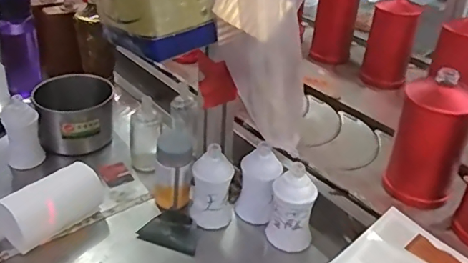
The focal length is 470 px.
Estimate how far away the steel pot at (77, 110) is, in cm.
83.4
